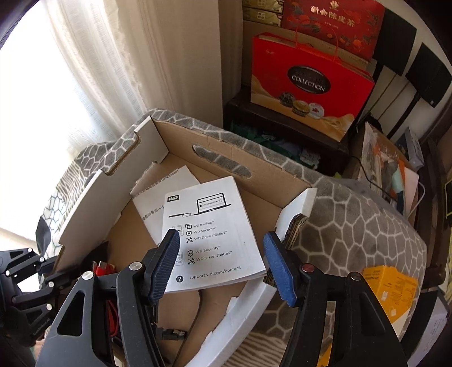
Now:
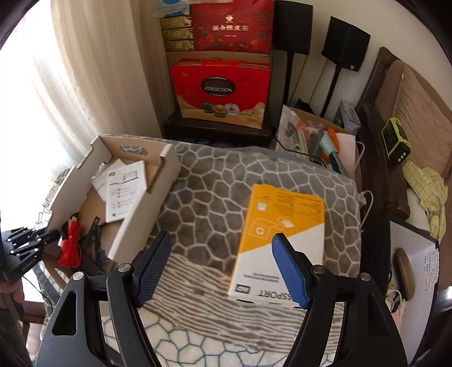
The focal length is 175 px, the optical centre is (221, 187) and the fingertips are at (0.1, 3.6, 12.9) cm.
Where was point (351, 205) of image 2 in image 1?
[420, 275]
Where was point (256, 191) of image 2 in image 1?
[384, 276]
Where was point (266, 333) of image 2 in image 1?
out of view
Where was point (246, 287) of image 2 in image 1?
out of view
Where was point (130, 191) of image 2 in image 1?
[214, 231]
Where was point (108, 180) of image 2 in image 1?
[165, 207]
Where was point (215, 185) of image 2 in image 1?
[334, 247]
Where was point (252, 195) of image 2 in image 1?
[379, 279]
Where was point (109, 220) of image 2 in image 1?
[174, 289]
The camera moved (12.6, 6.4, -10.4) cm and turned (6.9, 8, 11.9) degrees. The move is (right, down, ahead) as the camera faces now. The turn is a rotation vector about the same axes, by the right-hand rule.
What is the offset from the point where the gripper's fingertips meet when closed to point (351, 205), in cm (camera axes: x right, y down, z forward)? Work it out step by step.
In image 1: (420, 275)
Lens distortion: too large to triangulate
Estimated depth: about 24.4 cm
Right of the camera: about 22.9 cm
Down from the camera: about 3.1 cm
Offset = (right, down, depth) - fingertips = (22.9, 3.1, 24.4) - (0.1, 3.6, 12.9) = (22.8, -0.5, 11.5) cm
If I closed now, would that point be between the fingertips? no
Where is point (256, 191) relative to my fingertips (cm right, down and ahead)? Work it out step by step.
In image 1: (384, 276)
Lens distortion: too large to triangulate
Estimated depth: about 21.8 cm
Right of the camera = (x - centre x) * depth / focal length = (256 - 221) * 21.8 / 175 = 4.4 cm
Down from the camera = (y - centre y) * depth / focal length = (191 - 187) * 21.8 / 175 = 0.5 cm
Offset = (right, down, depth) - fingertips = (4.4, 0.5, 21.8) - (0.1, 3.6, 12.9) = (4.3, -3.1, 8.9) cm
If I closed now, would that point be between the fingertips? no
